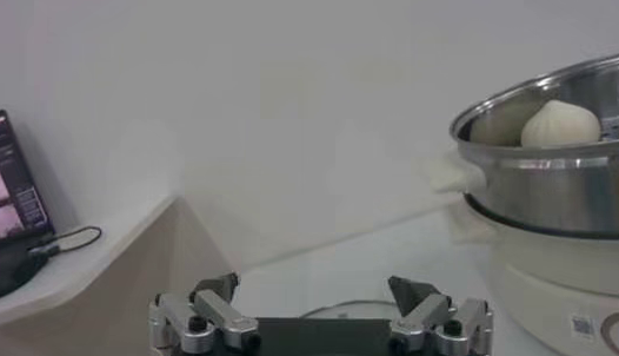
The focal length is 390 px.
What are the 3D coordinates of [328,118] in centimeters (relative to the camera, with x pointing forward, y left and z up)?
(71.5, -3.5, 10.9)

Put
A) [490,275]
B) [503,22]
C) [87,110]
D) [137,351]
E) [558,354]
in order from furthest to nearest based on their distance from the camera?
1. [137,351]
2. [87,110]
3. [503,22]
4. [490,275]
5. [558,354]

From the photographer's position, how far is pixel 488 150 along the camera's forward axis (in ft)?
1.09

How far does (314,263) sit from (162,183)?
0.34m

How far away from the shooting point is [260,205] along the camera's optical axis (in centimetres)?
76.2

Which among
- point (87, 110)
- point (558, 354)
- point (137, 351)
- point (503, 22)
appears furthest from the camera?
point (137, 351)

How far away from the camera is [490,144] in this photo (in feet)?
1.52

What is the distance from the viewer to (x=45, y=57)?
28.10 inches

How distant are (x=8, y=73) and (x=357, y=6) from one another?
66.6cm

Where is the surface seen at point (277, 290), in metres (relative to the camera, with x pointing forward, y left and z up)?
(0.677, 0.057, -0.198)

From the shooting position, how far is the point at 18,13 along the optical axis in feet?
2.29

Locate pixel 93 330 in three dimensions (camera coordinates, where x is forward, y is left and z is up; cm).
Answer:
(84.3, 48.6, -34.2)

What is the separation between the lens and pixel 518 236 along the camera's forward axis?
0.34 metres

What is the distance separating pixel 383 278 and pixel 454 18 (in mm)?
447

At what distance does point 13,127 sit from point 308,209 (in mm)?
605

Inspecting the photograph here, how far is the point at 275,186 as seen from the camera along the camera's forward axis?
752 mm

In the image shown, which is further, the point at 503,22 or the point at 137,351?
the point at 137,351

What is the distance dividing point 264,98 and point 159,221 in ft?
1.08

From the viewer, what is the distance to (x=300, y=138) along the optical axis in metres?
0.73

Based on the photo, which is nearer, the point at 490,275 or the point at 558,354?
the point at 558,354

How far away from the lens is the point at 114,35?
0.70 m

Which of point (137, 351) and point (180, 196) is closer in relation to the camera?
point (180, 196)

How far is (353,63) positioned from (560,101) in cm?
33.8
